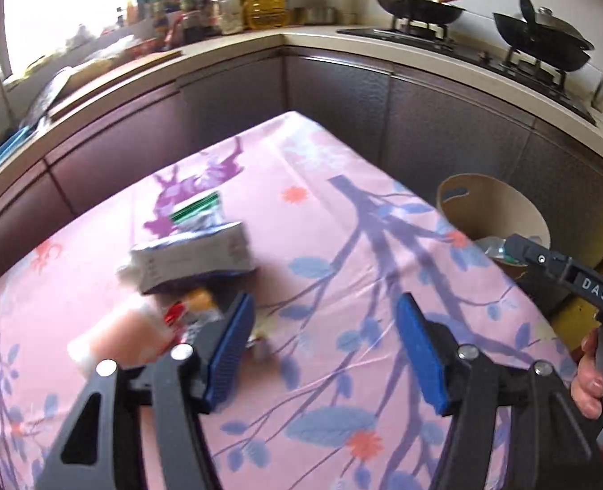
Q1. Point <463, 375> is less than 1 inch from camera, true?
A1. no

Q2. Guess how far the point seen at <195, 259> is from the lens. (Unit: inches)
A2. 8.9 inches

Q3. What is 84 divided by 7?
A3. It is 12.

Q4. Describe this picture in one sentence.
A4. A gripper with blue pads reaches over a pink patterned tablecloth holding a few small items, with a kitchen counter and stove behind it.

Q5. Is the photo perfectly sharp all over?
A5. No, parts of it are blurry.

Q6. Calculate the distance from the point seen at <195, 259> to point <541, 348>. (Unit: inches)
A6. 13.7 inches

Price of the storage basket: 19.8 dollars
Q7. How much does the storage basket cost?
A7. The storage basket costs 19.8 dollars.

